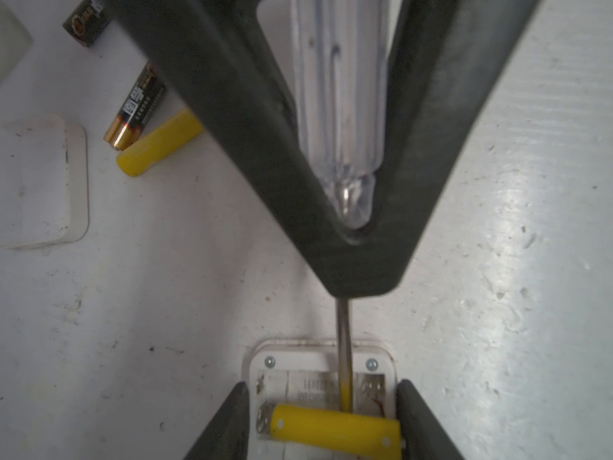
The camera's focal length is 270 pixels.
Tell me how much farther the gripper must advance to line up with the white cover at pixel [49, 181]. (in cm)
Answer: 6.7 cm
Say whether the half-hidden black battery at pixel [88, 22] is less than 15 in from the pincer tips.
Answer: Yes
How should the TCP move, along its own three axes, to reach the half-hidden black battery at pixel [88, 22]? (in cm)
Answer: Left by 10.6 cm, then up by 11.8 cm, then forward by 10.0 cm
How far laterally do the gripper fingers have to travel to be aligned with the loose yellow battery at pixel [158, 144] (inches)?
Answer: Left by 2.6 in
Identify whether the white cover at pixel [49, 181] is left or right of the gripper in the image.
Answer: Left
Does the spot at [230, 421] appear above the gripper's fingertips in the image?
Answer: No
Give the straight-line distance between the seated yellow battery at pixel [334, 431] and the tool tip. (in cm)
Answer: 1.3 cm
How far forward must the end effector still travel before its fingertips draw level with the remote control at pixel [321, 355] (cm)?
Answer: 1.0 cm
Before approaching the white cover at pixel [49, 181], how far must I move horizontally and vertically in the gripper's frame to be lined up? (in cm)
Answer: Left by 12.5 cm, then up by 5.4 cm
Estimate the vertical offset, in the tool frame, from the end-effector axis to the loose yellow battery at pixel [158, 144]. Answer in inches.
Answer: Up by 2.8 in
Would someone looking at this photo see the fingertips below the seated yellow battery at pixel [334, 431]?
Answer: No
